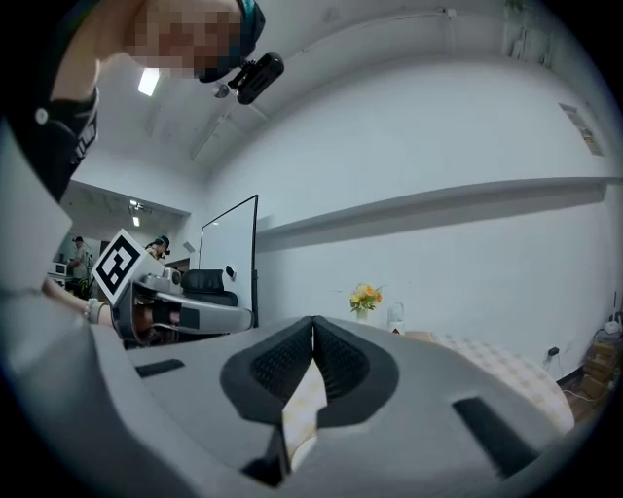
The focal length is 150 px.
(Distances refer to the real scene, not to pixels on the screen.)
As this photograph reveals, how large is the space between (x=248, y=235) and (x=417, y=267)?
40.86 inches

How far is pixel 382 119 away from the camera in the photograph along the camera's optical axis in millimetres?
726

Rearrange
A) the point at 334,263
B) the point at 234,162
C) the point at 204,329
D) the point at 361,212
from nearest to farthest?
the point at 204,329, the point at 361,212, the point at 334,263, the point at 234,162

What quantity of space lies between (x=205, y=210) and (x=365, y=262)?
7.069 ft

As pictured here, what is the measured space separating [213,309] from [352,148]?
1025 millimetres

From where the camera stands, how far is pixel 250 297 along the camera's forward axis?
85.7 cm

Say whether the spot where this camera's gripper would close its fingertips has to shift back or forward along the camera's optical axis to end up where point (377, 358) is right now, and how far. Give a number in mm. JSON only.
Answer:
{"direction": "back", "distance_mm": 55}

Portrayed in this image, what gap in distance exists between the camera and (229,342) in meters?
0.061

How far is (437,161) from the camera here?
1.821 ft

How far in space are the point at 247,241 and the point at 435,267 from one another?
1127 mm

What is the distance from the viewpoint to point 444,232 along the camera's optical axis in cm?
61.6

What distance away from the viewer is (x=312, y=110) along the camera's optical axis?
1030 mm

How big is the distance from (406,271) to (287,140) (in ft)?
4.417

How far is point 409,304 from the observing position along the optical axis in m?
0.666

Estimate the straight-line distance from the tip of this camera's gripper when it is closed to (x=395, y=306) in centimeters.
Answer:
63.9

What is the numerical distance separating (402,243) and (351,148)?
0.658m

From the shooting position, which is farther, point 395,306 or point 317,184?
point 317,184

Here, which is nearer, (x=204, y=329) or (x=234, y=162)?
(x=204, y=329)

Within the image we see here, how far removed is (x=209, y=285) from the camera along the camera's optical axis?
0.824 m

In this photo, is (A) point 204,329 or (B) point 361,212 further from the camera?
(B) point 361,212

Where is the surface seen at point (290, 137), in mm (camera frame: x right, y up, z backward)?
(-185, 930, -1109)

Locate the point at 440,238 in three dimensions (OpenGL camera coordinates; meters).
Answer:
(0.674, 0.028, -0.625)

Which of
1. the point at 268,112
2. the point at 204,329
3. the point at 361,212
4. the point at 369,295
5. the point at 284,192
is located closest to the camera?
the point at 204,329

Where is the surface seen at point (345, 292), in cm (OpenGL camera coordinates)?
(20.6, -29.9, -87.1)

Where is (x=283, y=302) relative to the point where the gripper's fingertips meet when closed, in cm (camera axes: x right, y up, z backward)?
(-21.2, -40.8, -98.3)

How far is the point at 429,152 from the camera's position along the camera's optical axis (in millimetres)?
578

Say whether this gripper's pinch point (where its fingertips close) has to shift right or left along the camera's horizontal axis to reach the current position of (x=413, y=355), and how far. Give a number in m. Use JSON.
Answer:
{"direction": "right", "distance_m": 0.053}
